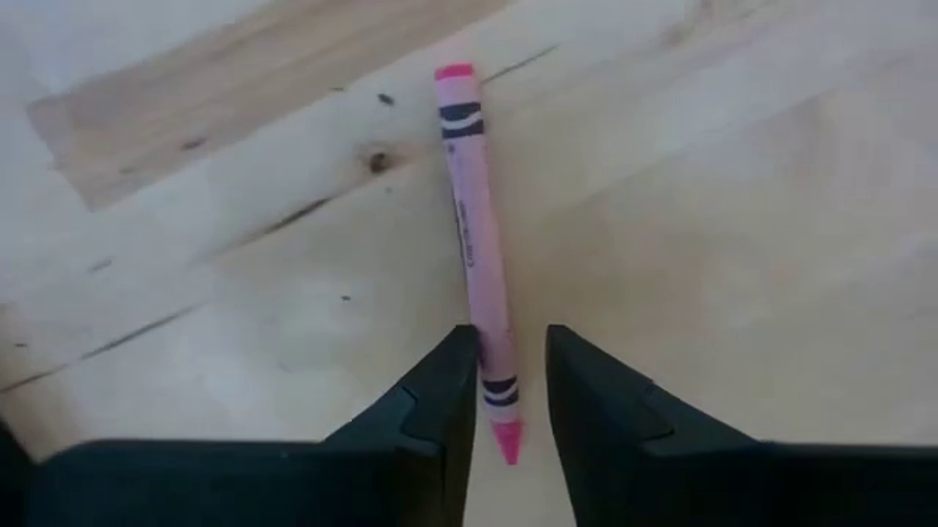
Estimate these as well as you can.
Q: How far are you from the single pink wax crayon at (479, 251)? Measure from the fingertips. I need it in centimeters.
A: 2.5cm
